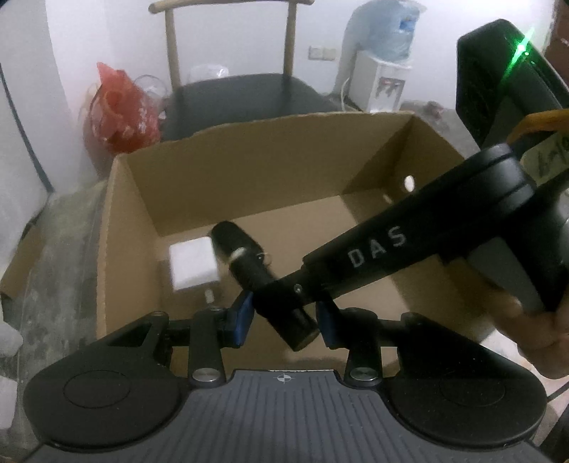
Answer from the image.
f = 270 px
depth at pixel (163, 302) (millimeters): 217
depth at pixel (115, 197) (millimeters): 153
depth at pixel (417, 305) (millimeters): 239
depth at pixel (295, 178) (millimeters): 278
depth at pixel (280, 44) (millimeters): 1216
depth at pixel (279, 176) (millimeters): 266
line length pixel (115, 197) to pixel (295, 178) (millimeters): 181
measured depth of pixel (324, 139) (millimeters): 251
